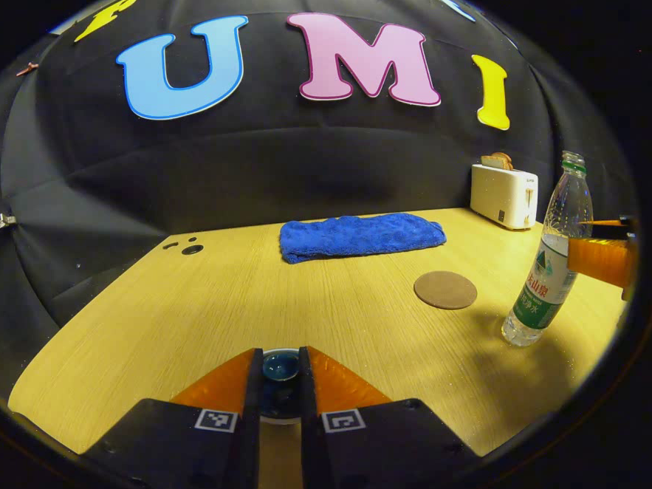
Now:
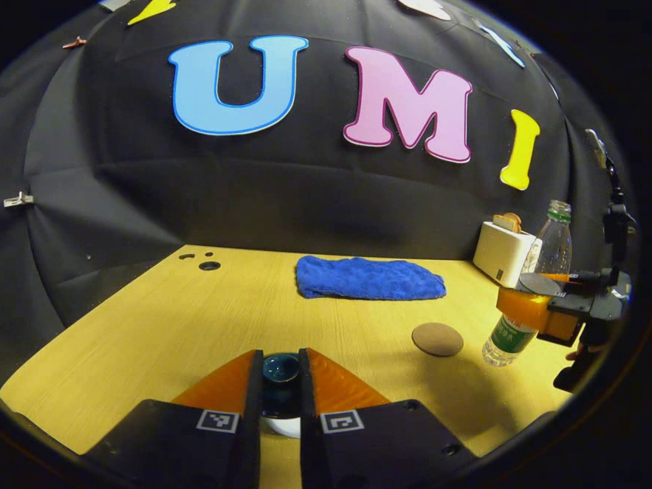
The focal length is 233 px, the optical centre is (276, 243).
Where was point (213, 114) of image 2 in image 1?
[167, 100]
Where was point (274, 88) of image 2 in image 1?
[221, 64]
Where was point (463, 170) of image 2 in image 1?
[437, 115]
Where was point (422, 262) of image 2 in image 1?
[416, 212]
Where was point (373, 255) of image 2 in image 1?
[361, 212]
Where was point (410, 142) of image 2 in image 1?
[372, 91]
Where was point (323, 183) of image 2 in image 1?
[291, 146]
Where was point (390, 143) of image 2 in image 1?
[352, 94]
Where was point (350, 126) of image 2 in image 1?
[306, 84]
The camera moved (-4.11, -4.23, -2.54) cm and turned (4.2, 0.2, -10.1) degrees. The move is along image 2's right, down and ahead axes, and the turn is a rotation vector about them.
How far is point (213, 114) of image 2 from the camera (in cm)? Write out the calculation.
Same point in image 1: (167, 100)
Lens distortion: too large to triangulate
Estimated depth ~ 44.7 cm
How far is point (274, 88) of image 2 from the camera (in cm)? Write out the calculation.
Same point in image 1: (221, 64)
Lens distortion: too large to triangulate
Estimated depth ~ 41.2 cm
